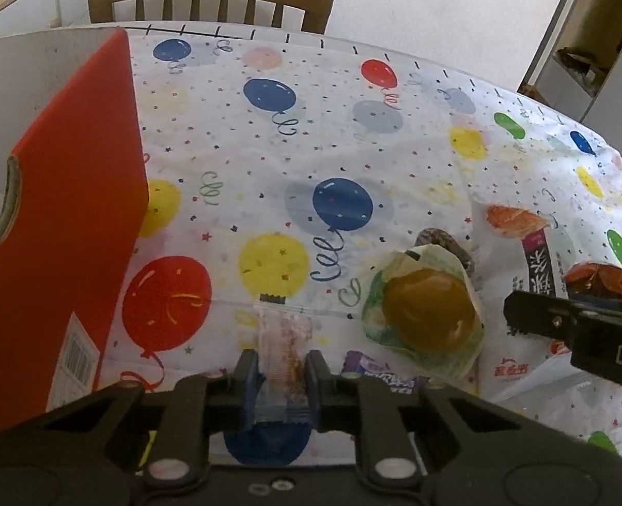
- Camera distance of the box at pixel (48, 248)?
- 9.6cm.
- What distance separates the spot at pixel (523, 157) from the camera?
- 32.7cm.
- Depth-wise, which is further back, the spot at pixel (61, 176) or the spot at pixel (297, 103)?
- The spot at pixel (297, 103).
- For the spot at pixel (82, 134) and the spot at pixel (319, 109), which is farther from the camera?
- The spot at pixel (319, 109).
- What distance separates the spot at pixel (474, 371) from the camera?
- 17.9cm.
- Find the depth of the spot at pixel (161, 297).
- 17.3cm.
